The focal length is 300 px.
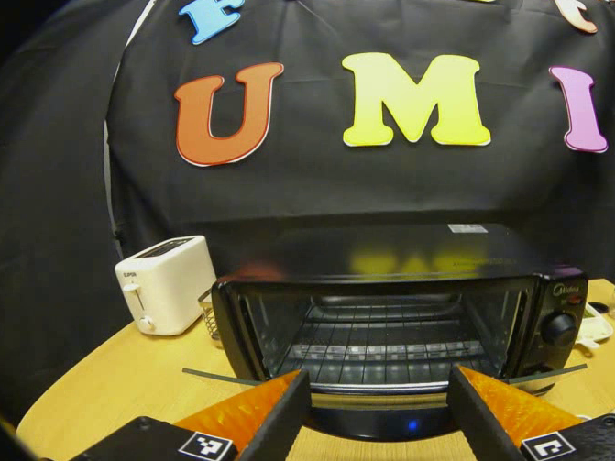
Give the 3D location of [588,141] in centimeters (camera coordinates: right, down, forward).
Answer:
(61.8, -26.8, 40.9)

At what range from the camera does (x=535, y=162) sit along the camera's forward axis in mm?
462

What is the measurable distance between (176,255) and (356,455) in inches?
16.83

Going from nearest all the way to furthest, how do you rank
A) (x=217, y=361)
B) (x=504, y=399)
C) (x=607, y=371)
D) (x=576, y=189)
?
(x=504, y=399) < (x=607, y=371) < (x=217, y=361) < (x=576, y=189)

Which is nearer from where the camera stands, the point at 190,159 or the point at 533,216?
the point at 533,216

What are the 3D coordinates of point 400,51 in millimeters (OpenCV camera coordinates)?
(170, -468, 523)

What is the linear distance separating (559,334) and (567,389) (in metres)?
0.148

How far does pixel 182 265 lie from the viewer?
0.489 m

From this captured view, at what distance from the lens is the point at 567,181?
17.56 inches

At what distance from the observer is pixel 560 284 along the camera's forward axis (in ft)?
0.477

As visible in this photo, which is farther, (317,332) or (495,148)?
(495,148)

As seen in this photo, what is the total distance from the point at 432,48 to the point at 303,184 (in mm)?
468

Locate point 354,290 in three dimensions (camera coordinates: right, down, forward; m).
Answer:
(0.030, 0.046, 0.189)

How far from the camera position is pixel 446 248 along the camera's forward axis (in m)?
0.243

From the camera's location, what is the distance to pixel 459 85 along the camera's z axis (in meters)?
0.501

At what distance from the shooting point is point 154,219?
69.6cm

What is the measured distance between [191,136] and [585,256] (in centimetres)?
101.5

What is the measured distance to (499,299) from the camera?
21.1cm

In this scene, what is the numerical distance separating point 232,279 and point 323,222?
377 millimetres

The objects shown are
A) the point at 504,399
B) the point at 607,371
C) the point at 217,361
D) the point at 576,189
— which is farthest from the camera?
the point at 576,189

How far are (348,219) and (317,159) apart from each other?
0.154 m

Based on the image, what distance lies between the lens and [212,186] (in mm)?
638

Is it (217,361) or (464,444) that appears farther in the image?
(217,361)
